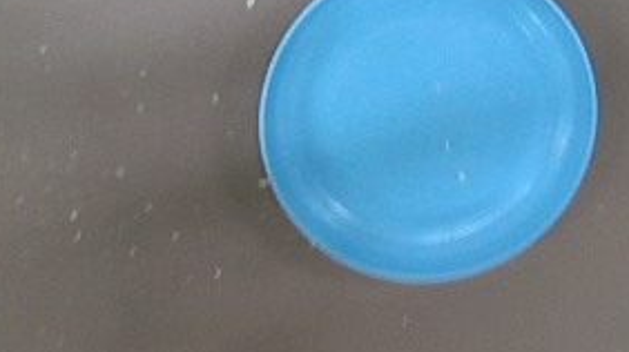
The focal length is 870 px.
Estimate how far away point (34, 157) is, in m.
0.52
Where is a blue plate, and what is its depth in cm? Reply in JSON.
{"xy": [431, 96], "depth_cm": 52.2}
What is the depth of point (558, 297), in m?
0.57
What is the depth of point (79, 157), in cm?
52.5
